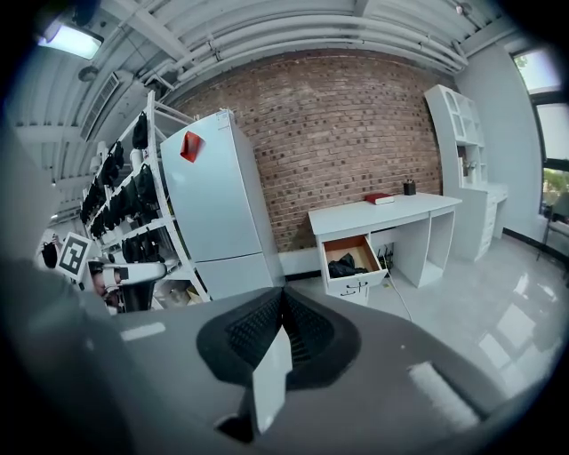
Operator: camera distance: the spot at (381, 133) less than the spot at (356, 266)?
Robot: No.
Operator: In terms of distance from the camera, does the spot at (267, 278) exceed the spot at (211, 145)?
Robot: Yes.
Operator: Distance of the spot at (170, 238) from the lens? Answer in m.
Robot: About 1.488 metres.
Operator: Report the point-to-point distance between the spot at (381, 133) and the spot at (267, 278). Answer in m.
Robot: About 1.665 metres.
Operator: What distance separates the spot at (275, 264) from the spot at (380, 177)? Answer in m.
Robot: About 1.308 metres.
